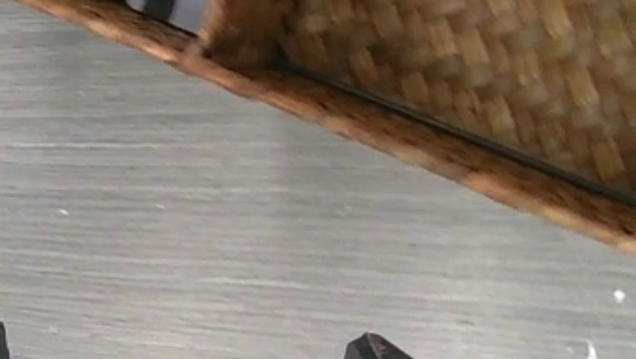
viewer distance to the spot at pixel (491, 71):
27.7 centimetres.
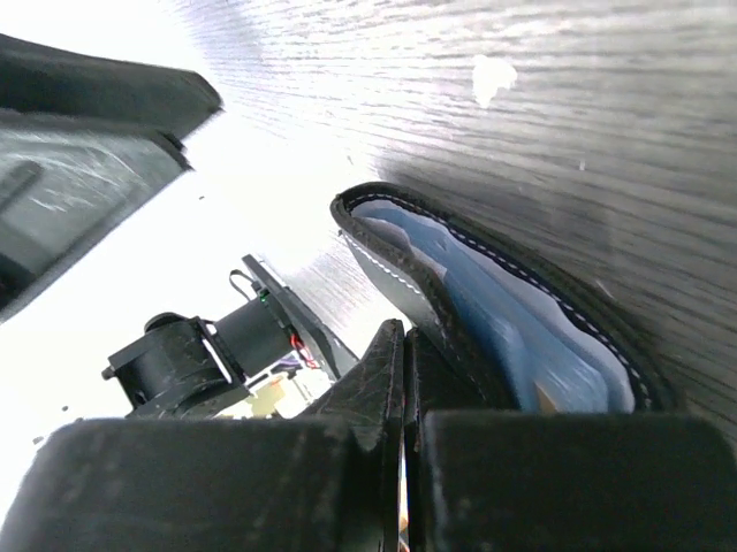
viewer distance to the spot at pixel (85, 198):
14.1 centimetres.
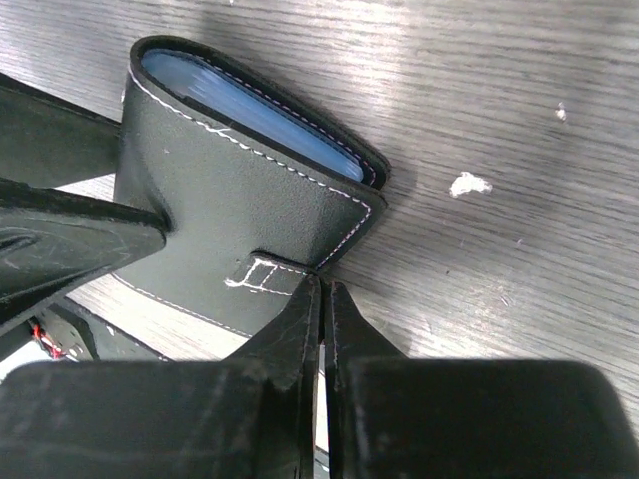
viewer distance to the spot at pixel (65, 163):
15.3 centimetres.
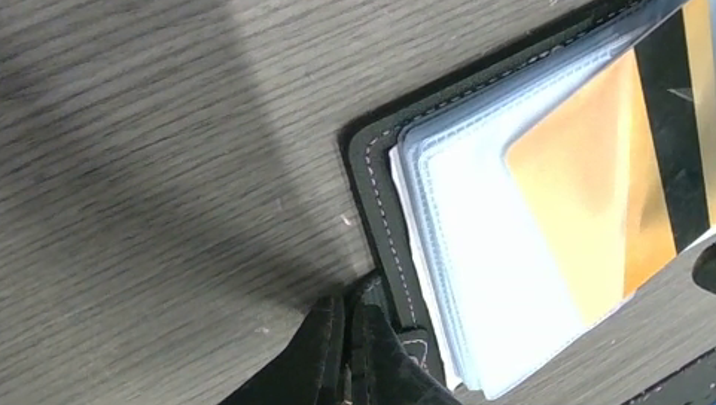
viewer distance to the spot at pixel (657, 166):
16.1 centimetres.
